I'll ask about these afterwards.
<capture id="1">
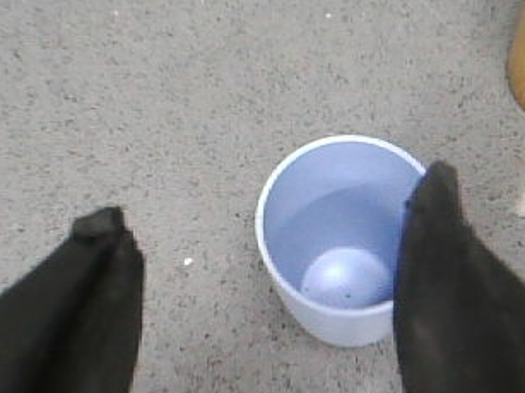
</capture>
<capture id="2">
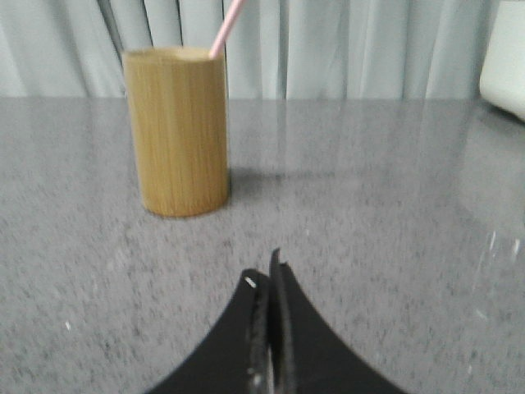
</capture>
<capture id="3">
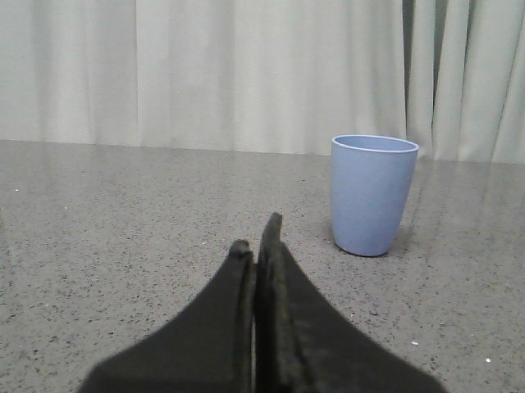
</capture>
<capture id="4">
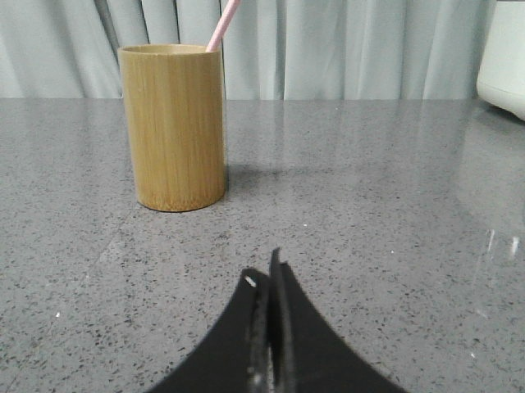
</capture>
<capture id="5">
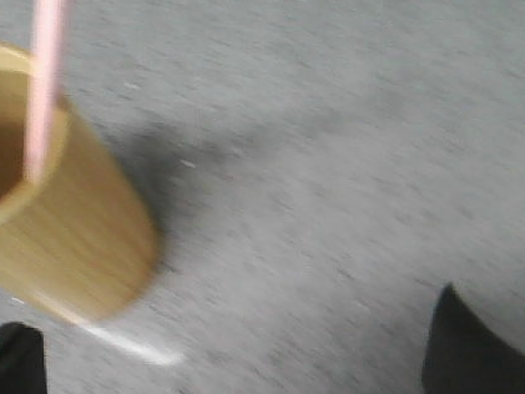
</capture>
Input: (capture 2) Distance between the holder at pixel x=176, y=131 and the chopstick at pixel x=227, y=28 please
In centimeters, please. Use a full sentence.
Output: The segment joining the holder at pixel x=176, y=131 and the chopstick at pixel x=227, y=28 has a length of 9 cm.
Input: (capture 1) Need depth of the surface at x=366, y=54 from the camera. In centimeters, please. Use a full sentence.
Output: The distance between the lens and the surface at x=366, y=54 is 50 cm.
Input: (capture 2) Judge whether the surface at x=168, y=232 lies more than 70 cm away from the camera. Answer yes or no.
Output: no
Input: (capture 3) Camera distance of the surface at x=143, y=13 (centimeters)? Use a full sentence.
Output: The surface at x=143, y=13 lies at roughly 71 cm from the camera.
